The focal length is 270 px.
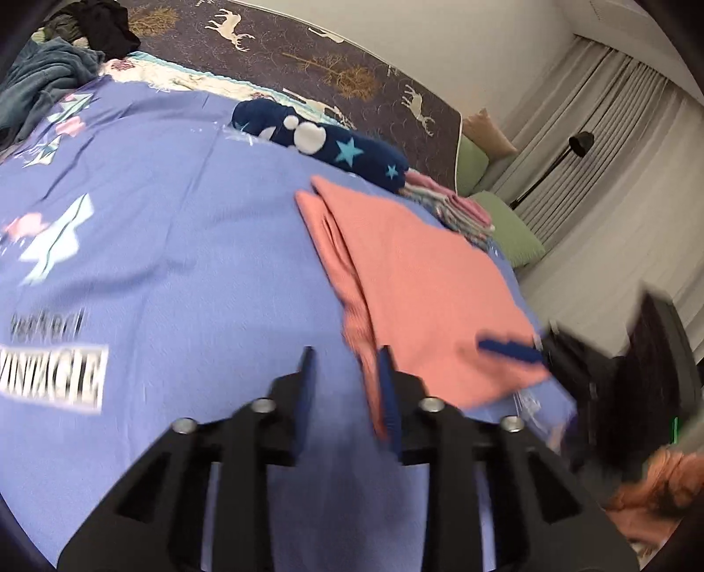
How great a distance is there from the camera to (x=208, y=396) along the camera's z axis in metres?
0.107

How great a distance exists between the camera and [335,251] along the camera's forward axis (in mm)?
211

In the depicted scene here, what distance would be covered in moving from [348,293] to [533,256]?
1.331m

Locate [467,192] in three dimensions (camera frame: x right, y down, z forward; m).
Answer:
(0.727, -0.577, 1.494)

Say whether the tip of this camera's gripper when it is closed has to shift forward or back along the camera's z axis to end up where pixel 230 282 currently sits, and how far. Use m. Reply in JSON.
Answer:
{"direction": "forward", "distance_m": 0.024}

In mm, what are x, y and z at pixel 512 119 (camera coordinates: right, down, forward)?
(1153, -1174, 1385)

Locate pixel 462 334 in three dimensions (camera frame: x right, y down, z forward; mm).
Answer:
(106, 44, 235)

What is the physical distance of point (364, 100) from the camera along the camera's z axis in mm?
967

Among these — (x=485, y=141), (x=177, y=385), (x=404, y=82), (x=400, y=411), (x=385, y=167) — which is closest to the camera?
(x=400, y=411)

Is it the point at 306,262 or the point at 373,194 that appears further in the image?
the point at 373,194

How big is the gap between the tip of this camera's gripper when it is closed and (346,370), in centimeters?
2.3

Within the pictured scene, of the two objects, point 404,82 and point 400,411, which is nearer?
point 400,411

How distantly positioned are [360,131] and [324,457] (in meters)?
1.059

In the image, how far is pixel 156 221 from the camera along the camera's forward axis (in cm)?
16.4

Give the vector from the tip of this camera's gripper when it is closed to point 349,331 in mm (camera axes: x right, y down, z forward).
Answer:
(0, -8, 34)

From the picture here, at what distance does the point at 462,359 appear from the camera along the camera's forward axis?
209 mm

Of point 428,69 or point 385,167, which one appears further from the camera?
point 428,69

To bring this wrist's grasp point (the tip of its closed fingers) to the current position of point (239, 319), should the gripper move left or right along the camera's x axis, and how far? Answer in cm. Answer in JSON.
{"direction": "left", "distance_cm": 6.0}

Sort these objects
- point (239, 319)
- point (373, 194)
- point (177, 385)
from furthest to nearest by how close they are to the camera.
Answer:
1. point (373, 194)
2. point (239, 319)
3. point (177, 385)

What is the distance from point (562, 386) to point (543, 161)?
5.656 ft

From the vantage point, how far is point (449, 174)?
1264 mm

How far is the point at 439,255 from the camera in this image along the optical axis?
1.082ft

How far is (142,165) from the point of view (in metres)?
0.233

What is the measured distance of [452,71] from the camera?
109.9cm

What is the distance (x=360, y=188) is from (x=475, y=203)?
0.391 m

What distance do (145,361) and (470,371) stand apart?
229 millimetres

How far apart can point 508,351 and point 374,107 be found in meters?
1.168
